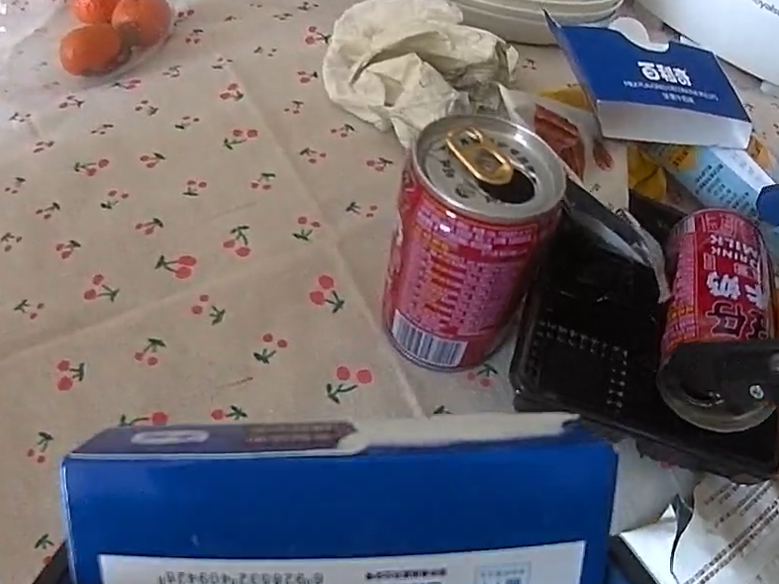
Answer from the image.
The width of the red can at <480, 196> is 0.043 m.
